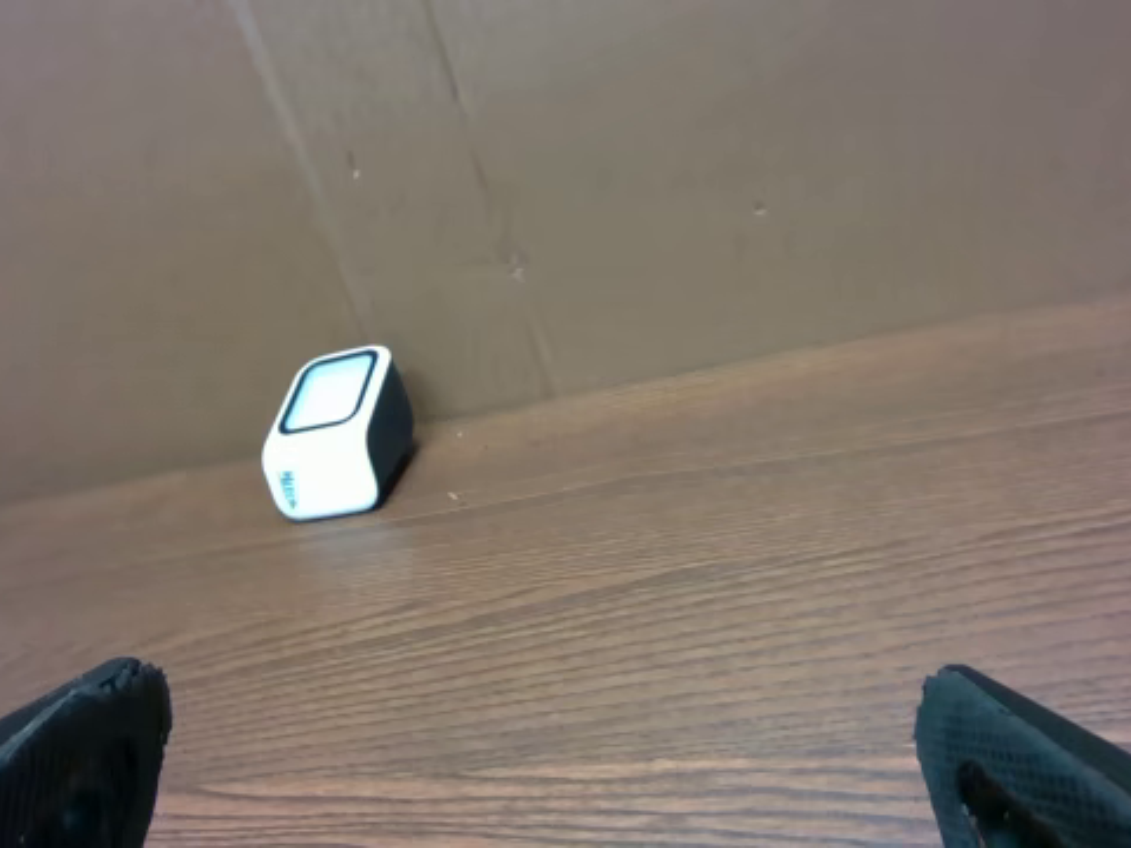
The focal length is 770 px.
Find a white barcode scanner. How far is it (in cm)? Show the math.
Position in the image: (335, 455)
Edge pixels: (264, 449), (412, 419)
Apparent size = sqrt((412 - 264)^2 + (449 - 419)^2) = 151 px
Physical size ≈ 11.8 cm
Distance from the camera = focal length * physical size / apparent size = 770 * 11.8 / 151 = 60.2 cm
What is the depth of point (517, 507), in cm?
51.6
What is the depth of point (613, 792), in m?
0.298
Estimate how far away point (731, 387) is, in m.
0.585
